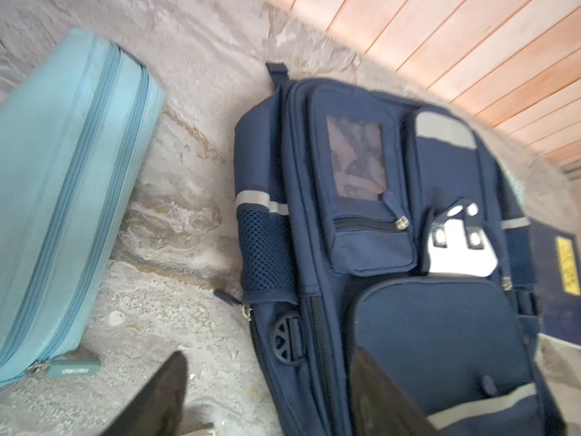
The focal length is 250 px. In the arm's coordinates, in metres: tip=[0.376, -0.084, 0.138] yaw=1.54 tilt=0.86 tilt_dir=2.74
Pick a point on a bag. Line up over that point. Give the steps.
Bag: at (22, 200)
Where the gripper would land: (206, 333)
Error right in the image ≈ -0.117 m
Error up in the image ≈ 0.075 m
Image right, in the arm's axes = (cos(yaw), sin(yaw)) = (cos(1.54), sin(1.54)) = (0.031, 1.000)
Image up, in the arm's axes = (-sin(yaw), cos(yaw)) = (-1.000, 0.031)
Move = error right × image right + error up × image up = -0.117 × (0.031, 1.000) + 0.075 × (-1.000, 0.031) = (-0.079, -0.115) m
Target = tip + move = (0.376, -0.084) + (-0.079, -0.115) = (0.297, -0.199) m
Length of the move = √((-0.079)² + (-0.115)²) = 0.140 m
Lined up before moving (within 0.02 m)? 0.140 ≥ 0.02, so no
